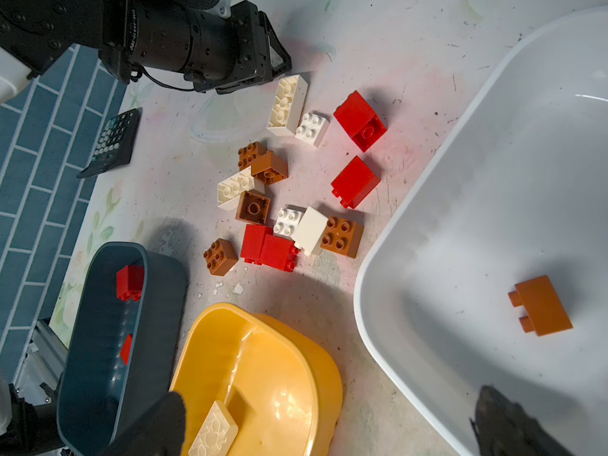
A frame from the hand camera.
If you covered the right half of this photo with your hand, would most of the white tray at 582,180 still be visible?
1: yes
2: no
2
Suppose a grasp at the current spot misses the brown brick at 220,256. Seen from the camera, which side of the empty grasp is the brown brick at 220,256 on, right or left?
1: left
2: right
1
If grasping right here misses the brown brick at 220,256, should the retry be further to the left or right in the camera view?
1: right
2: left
2
